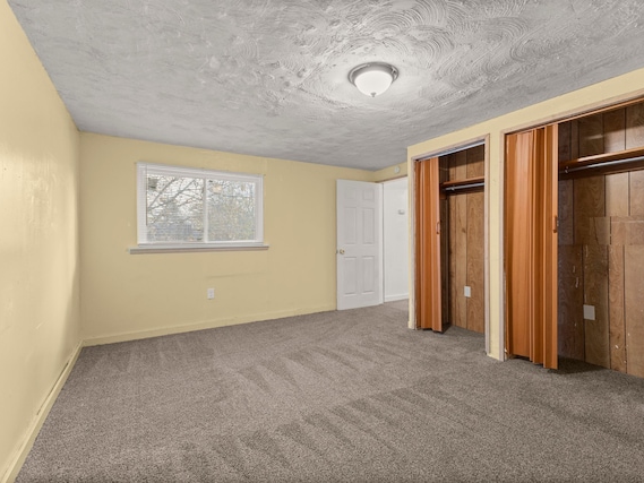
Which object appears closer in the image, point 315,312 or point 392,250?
point 315,312

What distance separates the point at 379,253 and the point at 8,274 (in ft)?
15.5

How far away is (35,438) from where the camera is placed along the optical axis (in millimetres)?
1913

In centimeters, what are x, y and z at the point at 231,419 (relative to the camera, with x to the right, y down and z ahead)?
(-57, 112, 209)

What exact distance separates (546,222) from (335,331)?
249 centimetres

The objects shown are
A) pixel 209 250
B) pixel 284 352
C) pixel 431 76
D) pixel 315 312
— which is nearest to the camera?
pixel 431 76

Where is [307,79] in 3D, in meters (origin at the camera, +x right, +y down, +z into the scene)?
(-0.10, -1.16, 2.37)

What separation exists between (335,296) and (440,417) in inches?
129

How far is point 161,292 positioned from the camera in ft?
13.1

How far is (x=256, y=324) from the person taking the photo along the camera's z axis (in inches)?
175

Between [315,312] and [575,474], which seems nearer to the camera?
[575,474]

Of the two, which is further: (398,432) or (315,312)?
(315,312)

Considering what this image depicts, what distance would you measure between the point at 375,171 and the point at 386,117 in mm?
2650

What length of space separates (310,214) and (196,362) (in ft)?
8.88

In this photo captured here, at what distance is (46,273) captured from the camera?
90.9 inches

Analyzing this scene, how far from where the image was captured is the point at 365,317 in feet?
15.6

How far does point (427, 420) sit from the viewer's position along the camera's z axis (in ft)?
6.63

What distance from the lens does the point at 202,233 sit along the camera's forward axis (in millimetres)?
4232

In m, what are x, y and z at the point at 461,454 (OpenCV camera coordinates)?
(0.73, 1.11, 1.70)

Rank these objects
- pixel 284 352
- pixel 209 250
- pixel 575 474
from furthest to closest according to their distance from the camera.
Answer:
pixel 209 250 > pixel 284 352 > pixel 575 474

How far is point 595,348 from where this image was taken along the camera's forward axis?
2893 millimetres

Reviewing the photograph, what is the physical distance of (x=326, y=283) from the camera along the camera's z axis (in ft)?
17.1

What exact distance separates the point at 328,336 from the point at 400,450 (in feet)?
6.99
